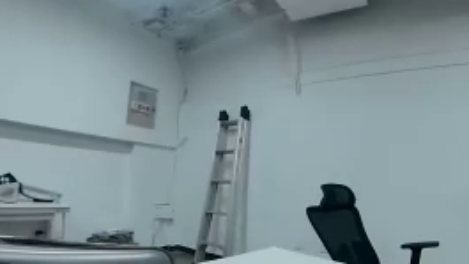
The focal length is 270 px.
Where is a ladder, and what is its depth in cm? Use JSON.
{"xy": [222, 201], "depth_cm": 292.9}
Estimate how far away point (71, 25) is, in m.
2.37
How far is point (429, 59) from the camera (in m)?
2.08
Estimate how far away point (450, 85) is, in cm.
196.3
